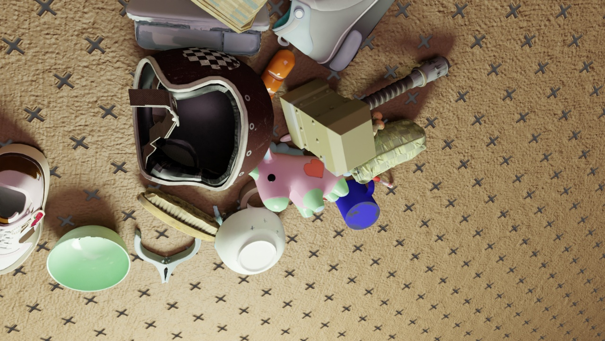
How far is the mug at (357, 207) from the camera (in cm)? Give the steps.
Opposite edges: (353, 179), (353, 229)
Actual span across the view ≈ 11.2 cm
Span in the image = 229 - 179 = 50 px
Focal length ≈ 430 px
Distance from the camera = focal length * actual span / span in the image = 430 * 11.2 / 50 = 96.3 cm
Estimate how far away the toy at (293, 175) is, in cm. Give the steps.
Opposite edges: (270, 143), (344, 196)
Actual span across the view ≈ 18.3 cm
Span in the image = sqrt((344 - 270)^2 + (196 - 143)^2) = 91 px
Distance from the camera = focal length * actual span / span in the image = 430 * 18.3 / 91 = 86.5 cm
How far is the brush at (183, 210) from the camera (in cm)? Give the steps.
Opposite edges: (137, 195), (215, 236)
Actual span across the view ≈ 18.1 cm
Span in the image = sqrt((215 - 137)^2 + (236 - 195)^2) = 88 px
Distance from the camera = focal length * actual span / span in the image = 430 * 18.1 / 88 = 88.4 cm
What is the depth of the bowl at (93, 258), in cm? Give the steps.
Opposite edges: (46, 260), (130, 260)
Actual span across the view ≈ 16.9 cm
Span in the image = 130 - 46 = 84 px
Distance from the camera = focal length * actual span / span in the image = 430 * 16.9 / 84 = 86.5 cm
